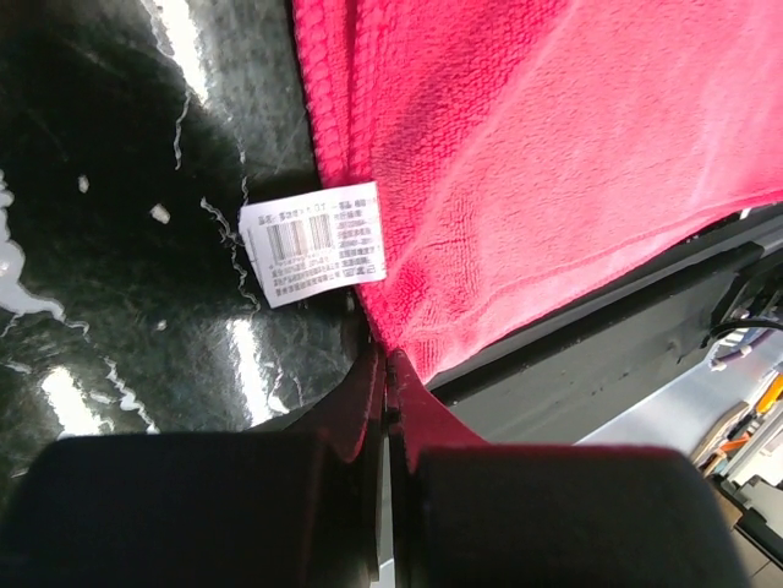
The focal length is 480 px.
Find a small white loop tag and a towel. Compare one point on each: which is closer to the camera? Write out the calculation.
Small white loop tag: at (311, 244), depth ≈ 12.0 cm
Towel: at (545, 141), depth ≈ 15.0 cm
Comparison: 12.0 < 15.0
Closer to the camera: small white loop tag
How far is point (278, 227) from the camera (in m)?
0.115
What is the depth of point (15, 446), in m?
0.115
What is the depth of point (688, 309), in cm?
32.2
